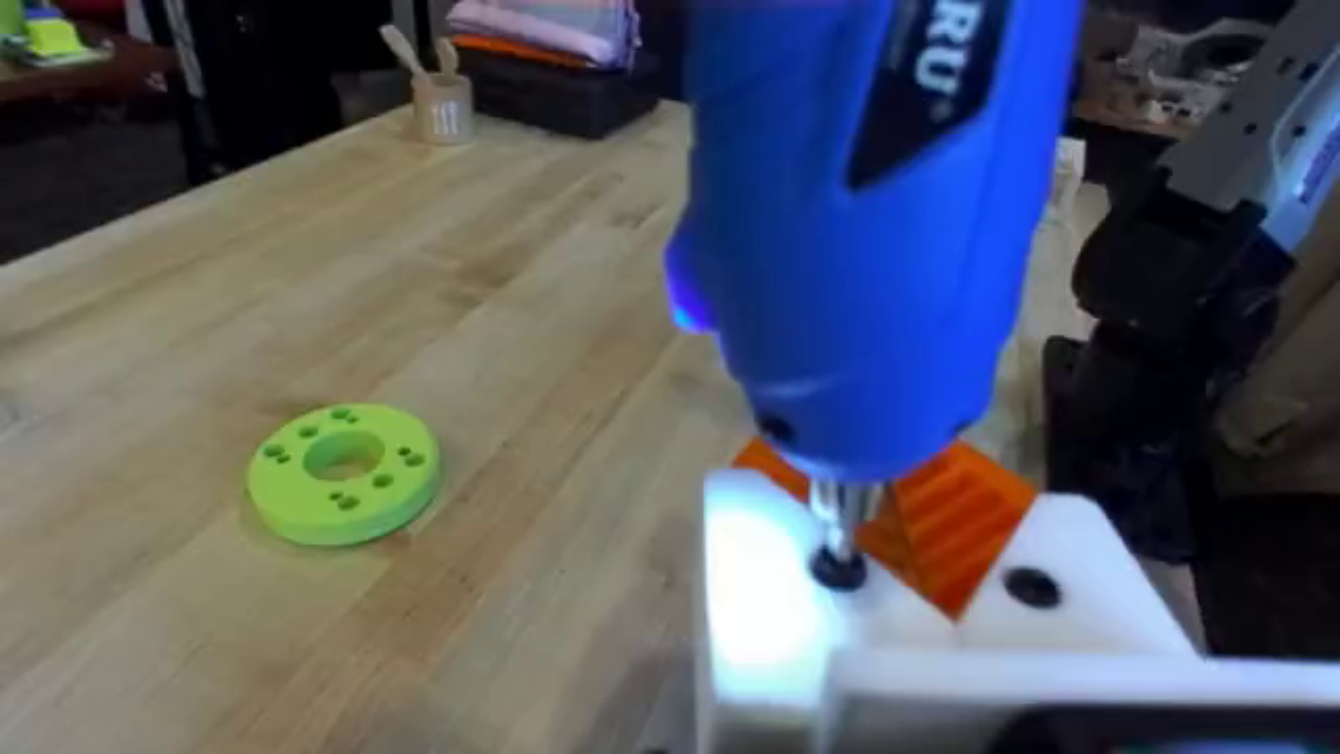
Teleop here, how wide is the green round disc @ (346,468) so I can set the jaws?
~8.9 centimeters.
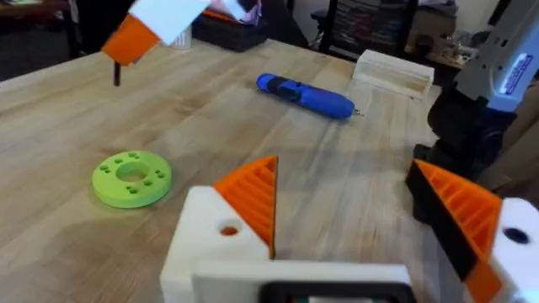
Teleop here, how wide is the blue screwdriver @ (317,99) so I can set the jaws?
~4.2 centimeters.
